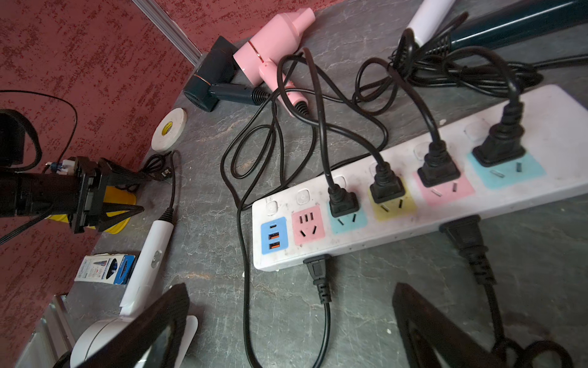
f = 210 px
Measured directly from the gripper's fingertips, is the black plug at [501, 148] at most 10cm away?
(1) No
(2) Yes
1
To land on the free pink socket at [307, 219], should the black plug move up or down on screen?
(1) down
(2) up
1
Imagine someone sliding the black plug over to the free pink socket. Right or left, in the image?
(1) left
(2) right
1
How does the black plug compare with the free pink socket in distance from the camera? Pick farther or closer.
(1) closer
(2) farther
1
